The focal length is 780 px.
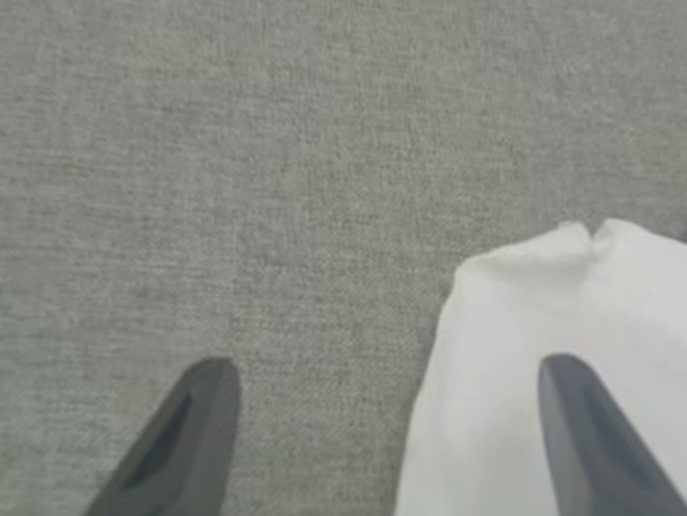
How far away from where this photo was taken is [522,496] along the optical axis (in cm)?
12.5

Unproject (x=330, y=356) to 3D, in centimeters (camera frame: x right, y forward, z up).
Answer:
(-0.2, 14.1, -1.8)

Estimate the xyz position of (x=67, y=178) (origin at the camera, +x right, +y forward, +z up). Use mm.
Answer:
(-53, 156, 15)

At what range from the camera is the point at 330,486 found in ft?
0.422

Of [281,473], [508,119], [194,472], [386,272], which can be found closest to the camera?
[194,472]

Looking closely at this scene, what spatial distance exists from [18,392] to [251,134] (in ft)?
0.233

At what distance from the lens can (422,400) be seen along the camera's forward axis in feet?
0.445

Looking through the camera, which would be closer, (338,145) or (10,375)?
(10,375)

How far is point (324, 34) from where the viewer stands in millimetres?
195

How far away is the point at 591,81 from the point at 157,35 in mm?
106

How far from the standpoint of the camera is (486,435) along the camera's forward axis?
0.430 ft

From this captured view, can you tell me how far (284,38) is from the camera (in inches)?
7.51

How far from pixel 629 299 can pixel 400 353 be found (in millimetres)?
44

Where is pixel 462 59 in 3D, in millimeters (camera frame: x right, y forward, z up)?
(30, 197, 49)

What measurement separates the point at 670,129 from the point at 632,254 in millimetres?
62

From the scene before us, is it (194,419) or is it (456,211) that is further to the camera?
(456,211)

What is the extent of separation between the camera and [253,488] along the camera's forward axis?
126 mm

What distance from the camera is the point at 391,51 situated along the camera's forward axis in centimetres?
19.4

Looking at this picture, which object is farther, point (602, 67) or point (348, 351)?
point (602, 67)

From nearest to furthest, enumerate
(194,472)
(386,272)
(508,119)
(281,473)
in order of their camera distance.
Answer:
(194,472) < (281,473) < (386,272) < (508,119)

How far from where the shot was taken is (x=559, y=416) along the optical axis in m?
0.090

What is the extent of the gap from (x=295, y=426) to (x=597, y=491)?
0.215 ft
